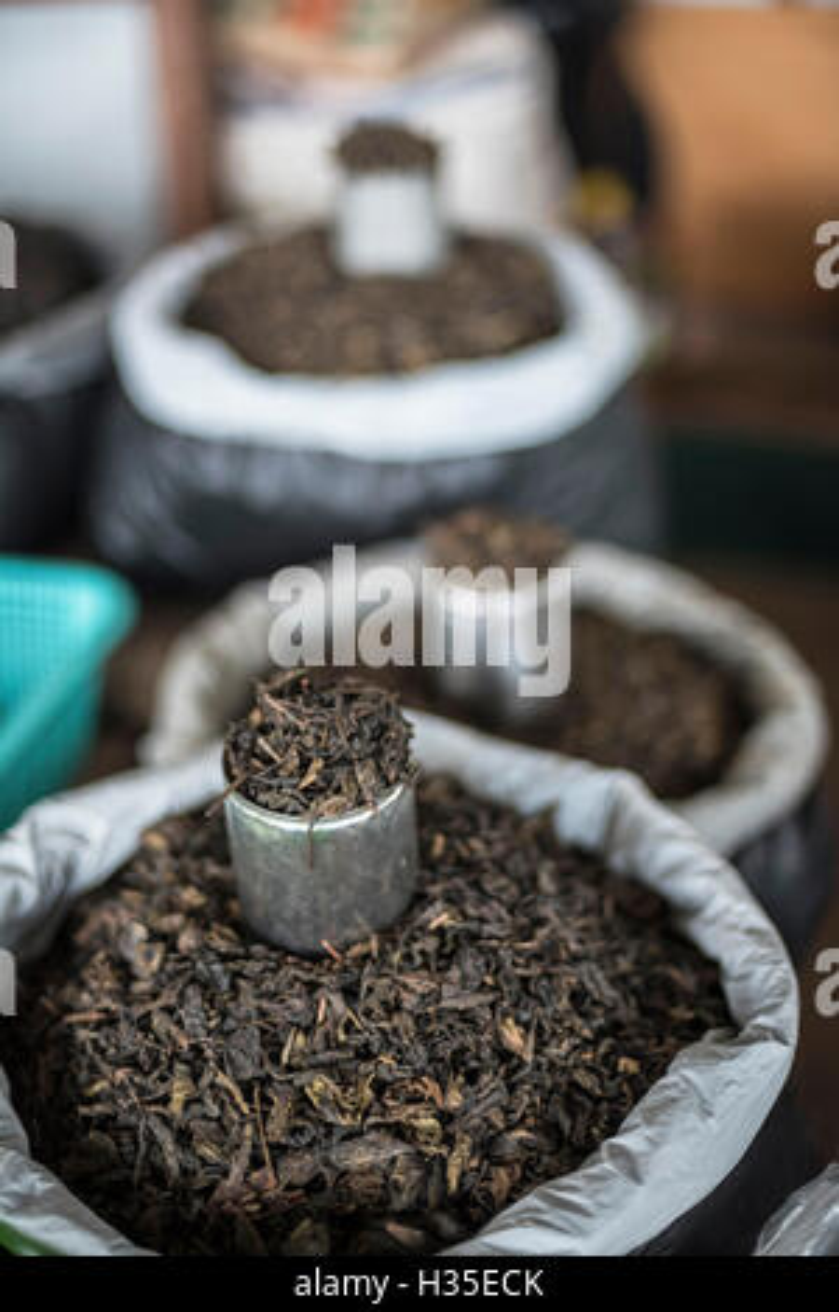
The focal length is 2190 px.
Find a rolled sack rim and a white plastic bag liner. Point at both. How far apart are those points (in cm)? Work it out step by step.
Rolled sack rim: at (384, 401), depth ≈ 140.1 cm
White plastic bag liner: at (602, 588), depth ≈ 139.0 cm
Gap across the image ≈ 18.4 cm
Depth gap = 140.1 - 139.0 = 1.1 cm
Straight-line distance = √(gap across the image² + depth gap²) = √(18.4² + 1.1²) = 18.4 cm
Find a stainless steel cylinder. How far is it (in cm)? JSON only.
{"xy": [323, 871], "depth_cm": 99.9}
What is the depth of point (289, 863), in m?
1.00
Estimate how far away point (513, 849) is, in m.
1.07
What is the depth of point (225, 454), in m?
1.44
